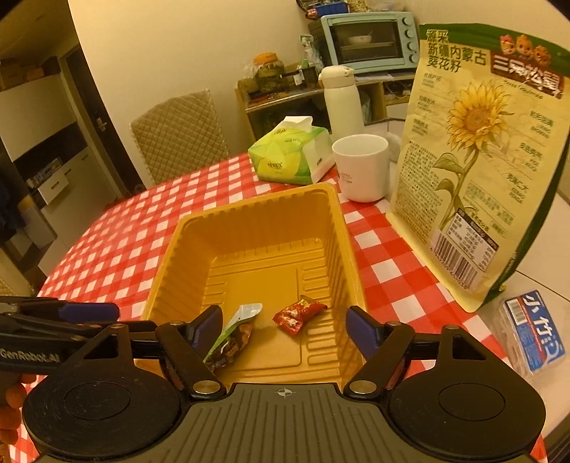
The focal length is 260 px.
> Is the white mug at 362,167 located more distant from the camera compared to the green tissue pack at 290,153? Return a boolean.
False
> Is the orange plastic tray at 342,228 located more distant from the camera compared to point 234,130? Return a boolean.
False
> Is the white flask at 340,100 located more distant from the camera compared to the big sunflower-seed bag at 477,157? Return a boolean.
True
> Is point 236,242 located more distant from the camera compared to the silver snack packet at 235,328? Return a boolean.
True
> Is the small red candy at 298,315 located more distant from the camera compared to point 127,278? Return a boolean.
False
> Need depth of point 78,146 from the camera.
The camera is 2.269 metres from point 78,146.
